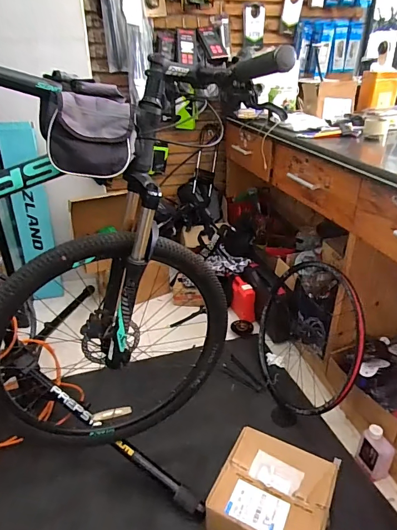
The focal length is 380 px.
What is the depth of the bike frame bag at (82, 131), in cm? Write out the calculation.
Edge pixels: (87, 79), (87, 177)
True size ≈ 18.7 cm
Apparent size = 177 − 79 = 98 px
Depth = focal length × true size / apparent size = 380 × 18.7 / 98 = 72.5 cm
